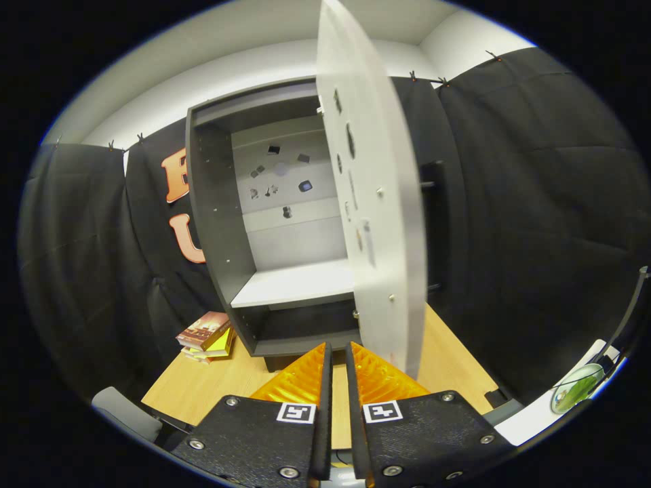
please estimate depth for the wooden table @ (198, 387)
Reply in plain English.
The estimated depth of the wooden table @ (198, 387) from the camera is 51.8 cm.
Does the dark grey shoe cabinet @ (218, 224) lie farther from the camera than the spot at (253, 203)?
nope
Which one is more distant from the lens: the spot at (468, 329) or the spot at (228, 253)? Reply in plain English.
Of the spot at (468, 329) and the spot at (228, 253), the more remote from the camera is the spot at (468, 329).
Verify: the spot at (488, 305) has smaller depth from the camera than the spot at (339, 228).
nope
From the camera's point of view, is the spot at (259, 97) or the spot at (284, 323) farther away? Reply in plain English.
For the spot at (284, 323) versus the spot at (259, 97), the deeper object is the spot at (284, 323).
